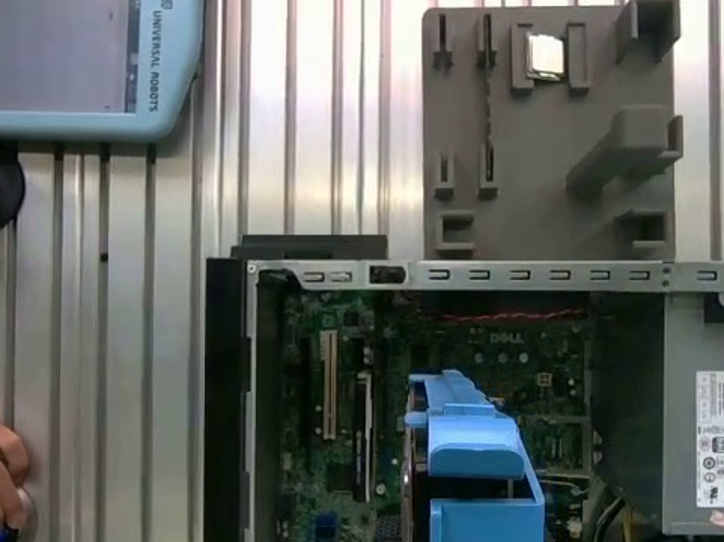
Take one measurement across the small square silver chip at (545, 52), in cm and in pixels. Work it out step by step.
Real size ≈ 3.7 cm
Opposite edges: (545, 35), (545, 80)
Size in pixels = 80 - 35 = 45 px
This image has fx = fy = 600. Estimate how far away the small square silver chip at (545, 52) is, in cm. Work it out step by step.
Distance = focal length * real size / size in pixels = 600 * 3.7 / 45 = 49.3 cm
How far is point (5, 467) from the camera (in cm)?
47.3
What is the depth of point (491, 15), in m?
0.49
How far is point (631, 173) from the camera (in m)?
0.49
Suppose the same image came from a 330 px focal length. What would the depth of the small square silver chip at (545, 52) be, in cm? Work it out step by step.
Distance = focal length * real size / size in pixels = 330 * 3.7 / 45 = 27.1 cm
